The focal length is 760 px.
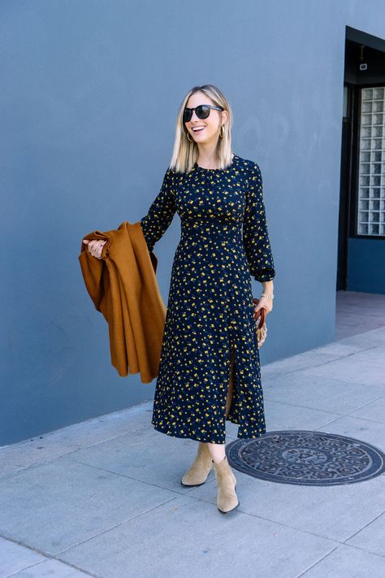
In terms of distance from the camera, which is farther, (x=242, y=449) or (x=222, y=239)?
(x=242, y=449)

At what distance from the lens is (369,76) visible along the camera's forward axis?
1093 cm

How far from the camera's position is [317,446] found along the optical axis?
4496mm

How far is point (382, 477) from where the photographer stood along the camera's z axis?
4047 millimetres

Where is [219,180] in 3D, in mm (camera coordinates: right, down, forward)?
(127, -509, 3561)

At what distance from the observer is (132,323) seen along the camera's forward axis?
3.75m

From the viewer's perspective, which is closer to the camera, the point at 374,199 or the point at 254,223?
the point at 254,223

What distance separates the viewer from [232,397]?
12.2 feet

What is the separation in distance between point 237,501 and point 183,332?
2.81 ft

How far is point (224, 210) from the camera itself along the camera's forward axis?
3533 millimetres

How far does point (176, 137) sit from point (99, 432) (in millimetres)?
2033

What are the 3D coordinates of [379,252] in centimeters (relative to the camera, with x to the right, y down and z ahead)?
(270, -53, 1098)

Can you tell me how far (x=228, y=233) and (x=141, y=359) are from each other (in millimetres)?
767

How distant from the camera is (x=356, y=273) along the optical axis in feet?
36.8

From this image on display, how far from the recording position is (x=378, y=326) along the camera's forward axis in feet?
28.0

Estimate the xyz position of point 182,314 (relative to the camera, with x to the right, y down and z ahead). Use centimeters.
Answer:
(-5, 12, 359)

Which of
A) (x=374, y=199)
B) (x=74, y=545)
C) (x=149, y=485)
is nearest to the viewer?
(x=74, y=545)

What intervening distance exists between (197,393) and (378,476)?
3.93ft

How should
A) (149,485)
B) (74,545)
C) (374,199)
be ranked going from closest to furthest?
(74,545), (149,485), (374,199)

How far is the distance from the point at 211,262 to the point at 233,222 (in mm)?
224

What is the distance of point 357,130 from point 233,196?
8.19m

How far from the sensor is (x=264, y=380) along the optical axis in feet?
20.0

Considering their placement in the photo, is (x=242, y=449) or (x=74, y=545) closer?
(x=74, y=545)
